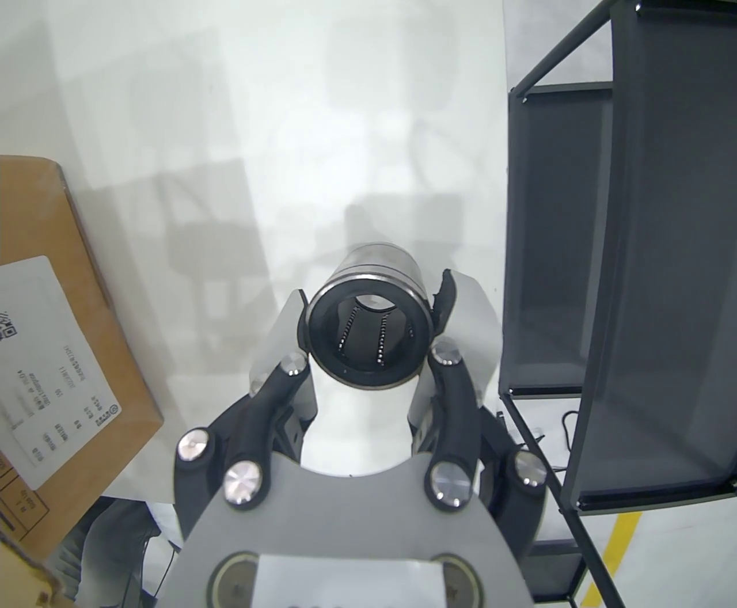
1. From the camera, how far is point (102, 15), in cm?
14.8 cm
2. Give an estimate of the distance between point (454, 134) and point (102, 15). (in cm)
23.3 cm
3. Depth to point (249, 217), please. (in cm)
18.5 cm
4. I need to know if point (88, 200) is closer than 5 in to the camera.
no
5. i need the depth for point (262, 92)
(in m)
0.159 m
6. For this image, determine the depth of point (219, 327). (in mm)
215 mm
